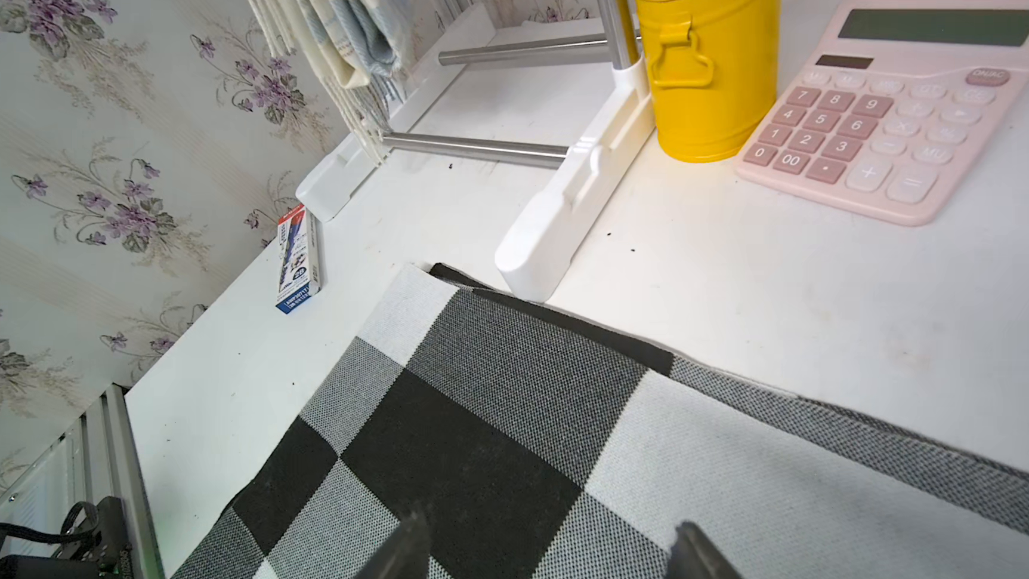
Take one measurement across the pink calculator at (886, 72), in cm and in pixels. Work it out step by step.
Real size ≈ 12.8 cm
Opposite edges: (825, 31), (986, 141)
Apparent size = sqrt((986 - 825)^2 + (141 - 31)^2) = 195 px
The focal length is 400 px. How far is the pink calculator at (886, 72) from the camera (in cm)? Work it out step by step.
Distance = focal length * real size / apparent size = 400 * 12.8 / 195 = 26.3 cm
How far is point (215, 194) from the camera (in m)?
0.544
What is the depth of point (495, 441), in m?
0.254
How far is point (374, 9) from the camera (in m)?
0.338
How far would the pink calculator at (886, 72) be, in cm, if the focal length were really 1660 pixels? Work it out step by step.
Distance = focal length * real size / apparent size = 1660 * 12.8 / 195 = 109.0 cm
